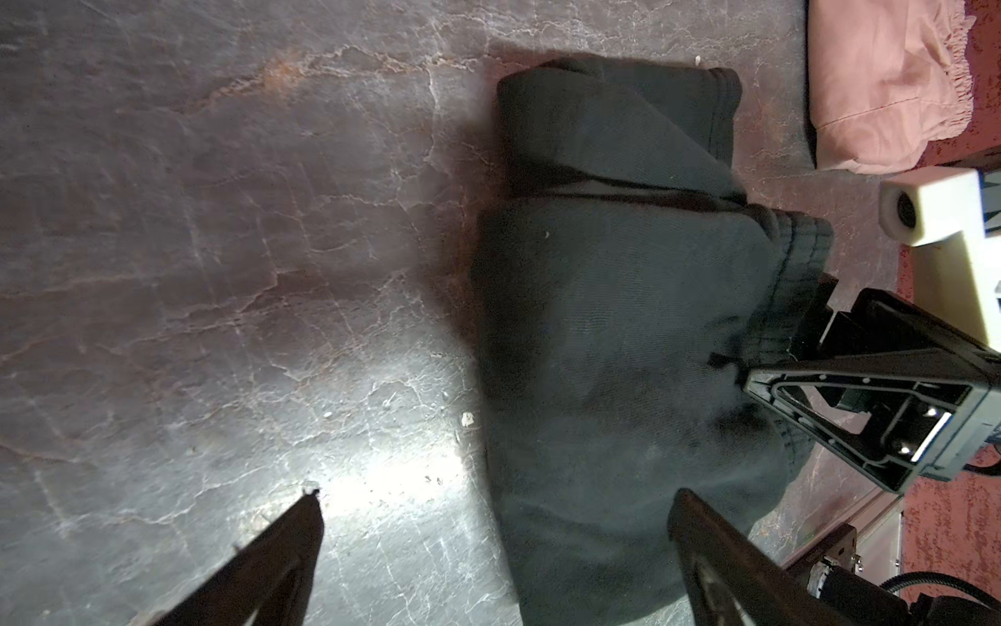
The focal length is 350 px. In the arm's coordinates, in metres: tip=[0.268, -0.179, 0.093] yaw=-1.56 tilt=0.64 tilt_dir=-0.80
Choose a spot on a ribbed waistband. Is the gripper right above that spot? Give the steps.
Ribbed waistband: at (796, 272)
Spot straight below the gripper: (408, 416)
Offset right in the image ≈ 0.202 m
Offset up in the image ≈ 0.065 m
Image right, in the arm's axes = (cos(yaw), sin(yaw)) = (cos(-1.56), sin(-1.56)) = (0.011, -1.000)
Image up, in the arm's axes = (-sin(yaw), cos(yaw)) = (1.000, 0.011)
Move = offset right × image right + offset up × image up = 0.202 × (0.011, -1.000) + 0.065 × (1.000, 0.011) = (0.067, -0.201) m
Target = tip + move = (0.268, -0.179) + (0.067, -0.201) = (0.335, -0.380) m
Distance to move = √(0.067² + (-0.201)²) = 0.212 m
Lined up (within 0.02 m)? 0.212 ≥ 0.02, so no
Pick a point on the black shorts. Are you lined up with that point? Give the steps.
Black shorts: at (623, 325)
Spot straight below the gripper: (408, 416)
Offset right in the image ≈ 0.081 m
Offset up in the image ≈ 0.041 m
Image right, in the arm's axes = (cos(yaw), sin(yaw)) = (cos(-1.56), sin(-1.56)) = (0.011, -1.000)
Image up, in the arm's axes = (-sin(yaw), cos(yaw)) = (1.000, 0.011)
Move = offset right × image right + offset up × image up = 0.081 × (0.011, -1.000) + 0.041 × (1.000, 0.011) = (0.042, -0.081) m
Target = tip + move = (0.268, -0.179) + (0.042, -0.081) = (0.310, -0.260) m
Distance to move = √(0.042² + (-0.081)²) = 0.091 m
Lined up (within 0.02 m)? 0.091 ≥ 0.02, so no
